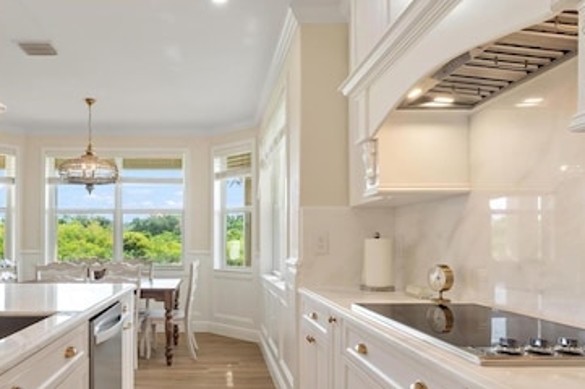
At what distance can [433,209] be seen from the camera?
2.43 meters

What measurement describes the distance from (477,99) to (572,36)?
0.66 metres

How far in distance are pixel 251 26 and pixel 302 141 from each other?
1.04m

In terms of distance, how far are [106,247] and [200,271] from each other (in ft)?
4.49

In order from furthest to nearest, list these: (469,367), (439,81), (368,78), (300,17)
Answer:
(300,17) → (368,78) → (439,81) → (469,367)

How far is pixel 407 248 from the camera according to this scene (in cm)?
261

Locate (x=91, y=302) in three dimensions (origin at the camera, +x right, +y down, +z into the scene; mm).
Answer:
(-888, 475, 1752)

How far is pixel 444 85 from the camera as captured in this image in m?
1.91

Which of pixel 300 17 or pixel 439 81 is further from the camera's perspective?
pixel 300 17

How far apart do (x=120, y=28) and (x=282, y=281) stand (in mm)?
2266

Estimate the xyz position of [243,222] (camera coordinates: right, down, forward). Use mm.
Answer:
(-641, 371, 5407)

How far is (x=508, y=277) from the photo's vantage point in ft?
6.03

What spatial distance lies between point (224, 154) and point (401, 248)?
3.49 m

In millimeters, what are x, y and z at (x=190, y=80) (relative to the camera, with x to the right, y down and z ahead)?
(-1003, -1078, 4164)

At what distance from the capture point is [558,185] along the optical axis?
1.64 m

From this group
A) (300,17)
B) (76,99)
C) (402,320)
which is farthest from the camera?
(76,99)

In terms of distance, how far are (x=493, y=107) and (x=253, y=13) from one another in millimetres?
1740

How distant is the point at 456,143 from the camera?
7.24 ft

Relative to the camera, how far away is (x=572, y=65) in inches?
64.0

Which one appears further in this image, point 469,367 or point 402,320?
point 402,320

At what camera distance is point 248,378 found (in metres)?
3.62

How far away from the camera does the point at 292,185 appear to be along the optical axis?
10.1 feet

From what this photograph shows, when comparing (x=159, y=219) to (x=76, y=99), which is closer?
(x=76, y=99)
